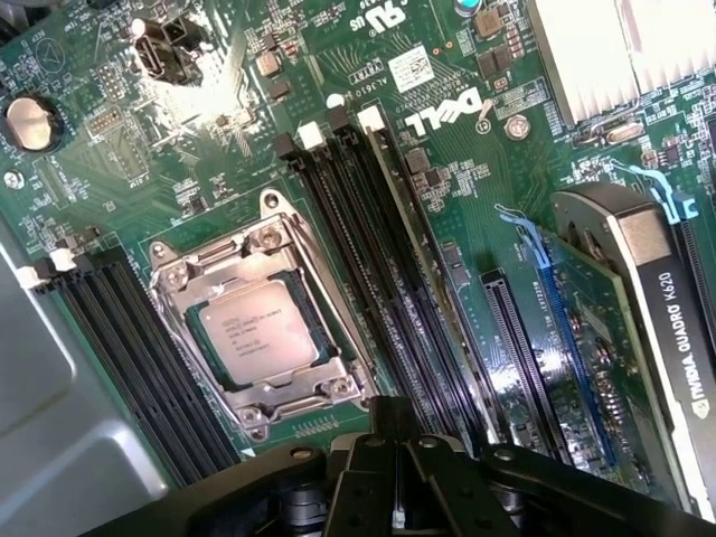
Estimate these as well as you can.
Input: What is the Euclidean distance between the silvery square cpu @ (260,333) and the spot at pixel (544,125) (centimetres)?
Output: 13.3 cm
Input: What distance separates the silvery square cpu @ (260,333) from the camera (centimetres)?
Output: 18.2 cm
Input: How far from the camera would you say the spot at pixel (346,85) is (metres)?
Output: 0.156 m
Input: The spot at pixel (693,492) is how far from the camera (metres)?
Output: 0.105 m
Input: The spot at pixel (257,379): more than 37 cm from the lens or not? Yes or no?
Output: no
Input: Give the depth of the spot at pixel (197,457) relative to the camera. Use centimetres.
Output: 21.5 cm
